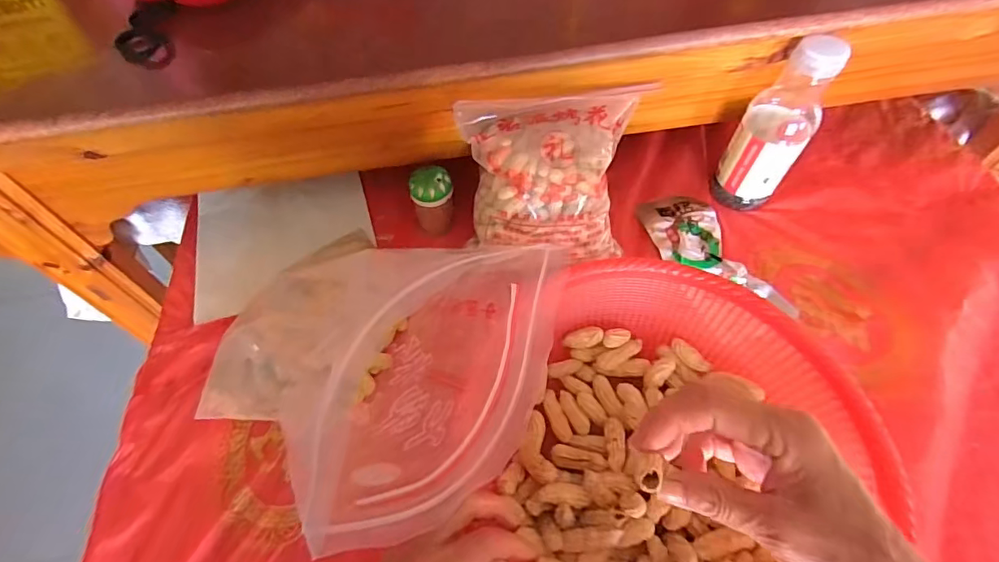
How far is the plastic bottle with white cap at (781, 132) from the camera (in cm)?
49.6
